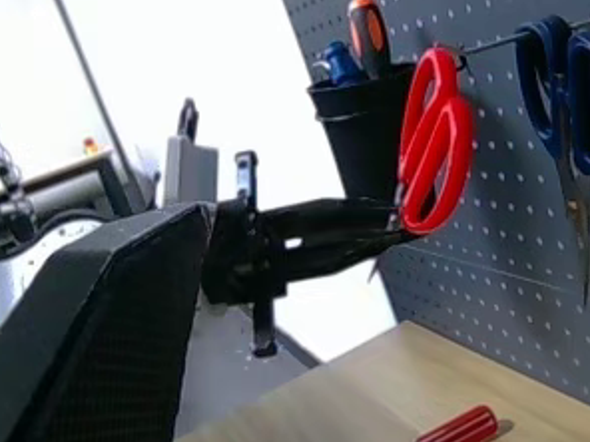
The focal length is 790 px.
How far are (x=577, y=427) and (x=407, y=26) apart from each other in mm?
313

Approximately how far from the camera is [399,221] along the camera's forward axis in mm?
448

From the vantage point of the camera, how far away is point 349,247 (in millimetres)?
450

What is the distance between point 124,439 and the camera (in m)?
0.077

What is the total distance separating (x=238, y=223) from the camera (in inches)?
16.66

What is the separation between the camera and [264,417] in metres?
0.789

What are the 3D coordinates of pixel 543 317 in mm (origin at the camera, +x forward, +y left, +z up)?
(567, -183, -72)

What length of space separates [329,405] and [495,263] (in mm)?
235

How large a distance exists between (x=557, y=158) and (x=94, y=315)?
1.246 ft

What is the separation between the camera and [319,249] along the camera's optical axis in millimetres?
443

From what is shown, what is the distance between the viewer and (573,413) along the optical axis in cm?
56.2

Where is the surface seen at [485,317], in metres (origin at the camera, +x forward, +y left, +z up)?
(0.664, -0.163, -0.083)

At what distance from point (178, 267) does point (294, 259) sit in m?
0.344

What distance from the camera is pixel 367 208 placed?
1.487ft

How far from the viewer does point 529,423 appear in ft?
1.893

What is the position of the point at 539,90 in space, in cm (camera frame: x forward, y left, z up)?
(41.7, -13.4, 7.2)
